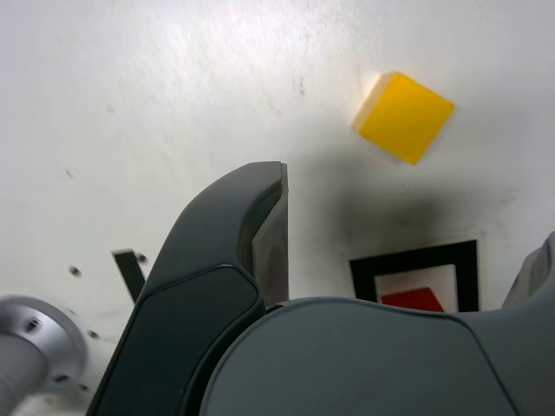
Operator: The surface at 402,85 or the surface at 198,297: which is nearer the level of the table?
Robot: The surface at 402,85
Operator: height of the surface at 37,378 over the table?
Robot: 2.7cm
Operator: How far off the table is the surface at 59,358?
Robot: 1.7cm
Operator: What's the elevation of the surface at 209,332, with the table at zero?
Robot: 19.1cm
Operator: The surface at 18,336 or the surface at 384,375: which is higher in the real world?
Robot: The surface at 384,375
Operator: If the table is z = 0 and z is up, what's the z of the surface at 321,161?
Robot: 0.0cm
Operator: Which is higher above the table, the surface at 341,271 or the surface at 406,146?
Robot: The surface at 406,146
